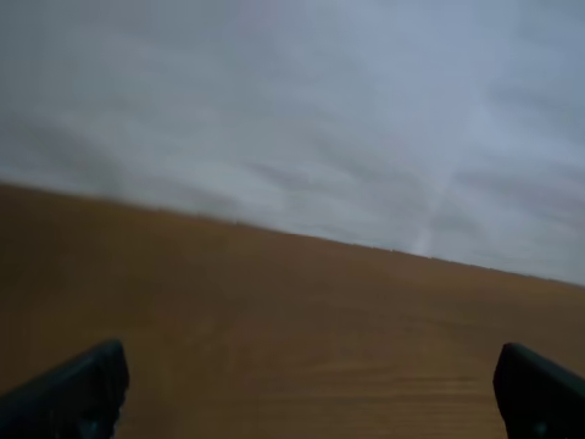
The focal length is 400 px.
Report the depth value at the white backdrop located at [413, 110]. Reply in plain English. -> Looking through the camera, the white backdrop located at [413, 110] is about 58.2 cm away.
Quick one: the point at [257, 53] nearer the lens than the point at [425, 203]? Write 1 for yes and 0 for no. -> 1
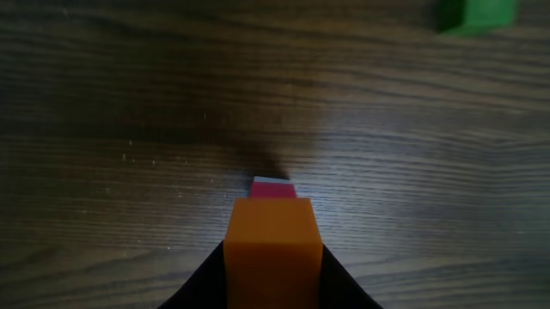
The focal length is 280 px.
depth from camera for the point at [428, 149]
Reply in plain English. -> The range from the camera to the point at [428, 149] is 19.4 cm.
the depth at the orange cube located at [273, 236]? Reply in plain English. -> From the viewpoint of this photo, the orange cube located at [273, 236] is 7.7 cm away.
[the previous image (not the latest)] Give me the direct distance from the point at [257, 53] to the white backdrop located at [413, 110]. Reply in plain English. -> The distance of the point at [257, 53] from the white backdrop located at [413, 110] is about 24.1 cm.
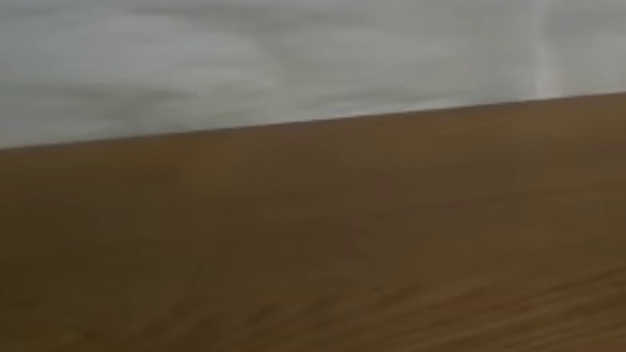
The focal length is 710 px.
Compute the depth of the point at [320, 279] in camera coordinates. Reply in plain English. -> The point at [320, 279] is at a depth of 43.2 cm.
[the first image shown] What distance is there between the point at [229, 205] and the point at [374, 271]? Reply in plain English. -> Measured point to point, the point at [229, 205] and the point at [374, 271] are 26.6 cm apart.
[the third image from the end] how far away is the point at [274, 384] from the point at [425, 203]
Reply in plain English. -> The direct distance between the point at [425, 203] and the point at [274, 384] works out to 39.8 cm.
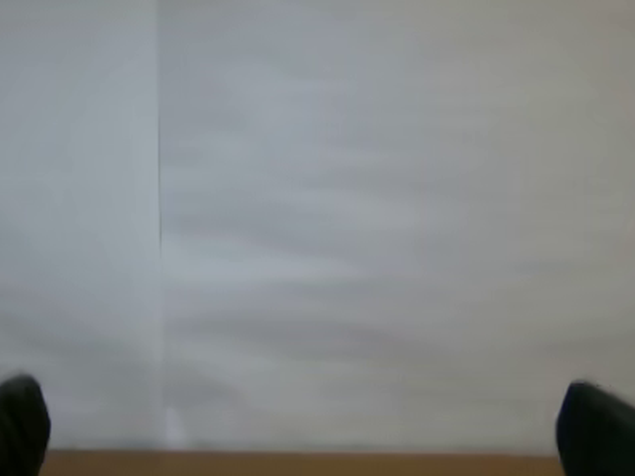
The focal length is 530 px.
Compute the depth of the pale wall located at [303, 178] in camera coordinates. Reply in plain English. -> From the lens, the pale wall located at [303, 178] is about 62.6 cm away.
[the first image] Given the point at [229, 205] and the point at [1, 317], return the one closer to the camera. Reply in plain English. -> The nearer to the camera, of the point at [229, 205] and the point at [1, 317], is the point at [1, 317].
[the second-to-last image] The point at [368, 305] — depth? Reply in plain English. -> In camera coordinates, the point at [368, 305] has a depth of 40.5 cm.
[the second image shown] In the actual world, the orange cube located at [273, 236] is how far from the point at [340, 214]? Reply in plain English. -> The vector from the orange cube located at [273, 236] to the point at [340, 214] has a length of 13.6 cm.
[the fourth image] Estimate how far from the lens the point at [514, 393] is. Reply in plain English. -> Relative to the camera, the point at [514, 393] sits at a depth of 65.3 cm.
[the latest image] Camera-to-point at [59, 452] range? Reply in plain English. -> In camera coordinates, the point at [59, 452] has a depth of 65.8 cm.
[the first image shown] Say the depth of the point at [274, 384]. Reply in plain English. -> Measured from the camera, the point at [274, 384] is 42.4 cm away.
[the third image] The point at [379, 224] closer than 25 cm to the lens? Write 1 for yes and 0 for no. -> 0
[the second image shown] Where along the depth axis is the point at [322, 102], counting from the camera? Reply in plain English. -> The point at [322, 102] is at a depth of 18.8 cm.
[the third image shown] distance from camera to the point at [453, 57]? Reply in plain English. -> The z-distance from the camera to the point at [453, 57] is 63.4 cm.
